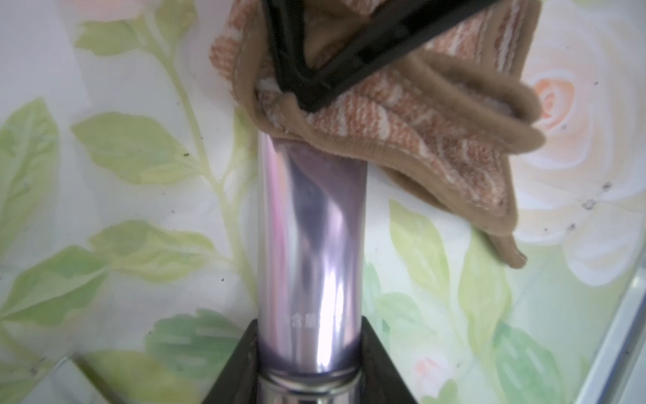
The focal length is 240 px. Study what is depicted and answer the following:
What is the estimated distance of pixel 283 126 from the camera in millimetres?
80

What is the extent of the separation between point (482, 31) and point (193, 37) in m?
0.111

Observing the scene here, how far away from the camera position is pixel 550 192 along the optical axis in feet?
0.406

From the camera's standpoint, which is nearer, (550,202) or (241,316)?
(241,316)

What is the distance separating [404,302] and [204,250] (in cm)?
8.6

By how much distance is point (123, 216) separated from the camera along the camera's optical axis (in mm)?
91

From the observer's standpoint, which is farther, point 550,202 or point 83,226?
point 550,202

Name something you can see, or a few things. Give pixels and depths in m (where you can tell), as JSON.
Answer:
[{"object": "tube", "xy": [310, 229]}, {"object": "cloth", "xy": [422, 134], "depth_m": 0.078}]

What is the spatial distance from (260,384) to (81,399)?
6.6cm

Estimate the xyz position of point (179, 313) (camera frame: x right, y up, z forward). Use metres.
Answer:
(-0.055, -0.040, 0.092)

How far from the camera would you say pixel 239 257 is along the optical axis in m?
0.097

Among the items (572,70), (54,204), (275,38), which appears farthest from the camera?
(572,70)

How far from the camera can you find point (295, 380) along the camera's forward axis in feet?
0.230

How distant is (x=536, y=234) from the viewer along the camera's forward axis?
0.121 m

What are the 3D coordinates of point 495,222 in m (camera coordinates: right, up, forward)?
(0.061, -0.007, 0.090)

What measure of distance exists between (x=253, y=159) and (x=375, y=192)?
5.4 centimetres

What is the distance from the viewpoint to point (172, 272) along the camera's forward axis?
0.304 feet

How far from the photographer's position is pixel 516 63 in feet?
0.284
